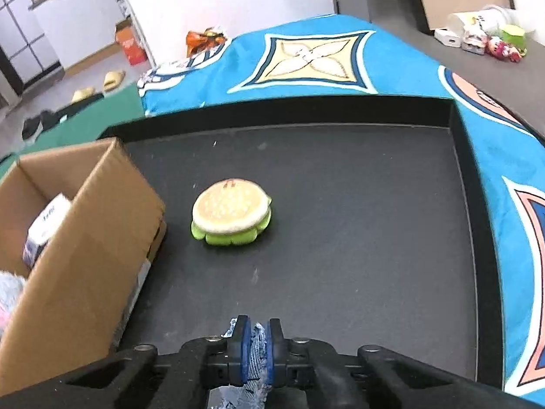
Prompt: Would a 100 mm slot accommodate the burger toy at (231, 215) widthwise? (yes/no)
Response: yes

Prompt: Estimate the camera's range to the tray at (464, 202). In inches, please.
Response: about 8.6 in

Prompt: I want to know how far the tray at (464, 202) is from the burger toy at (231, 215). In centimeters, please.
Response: about 18.2 cm

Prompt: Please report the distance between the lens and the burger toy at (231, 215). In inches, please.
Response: about 9.0 in

